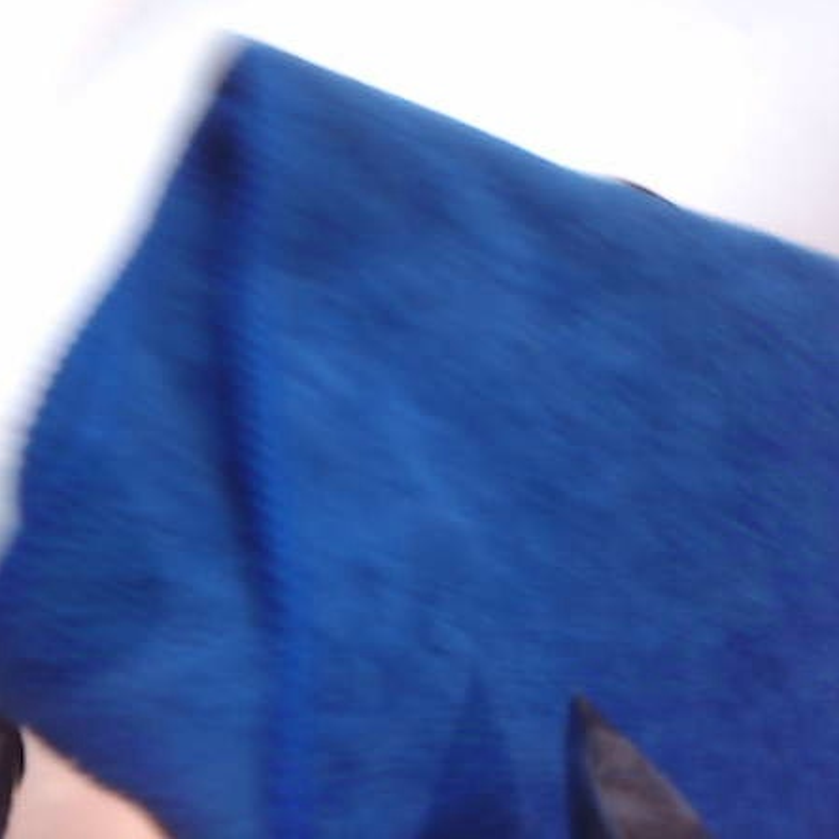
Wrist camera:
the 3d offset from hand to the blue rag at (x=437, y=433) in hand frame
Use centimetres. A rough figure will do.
2 cm right / 0 cm up / 5 cm forward

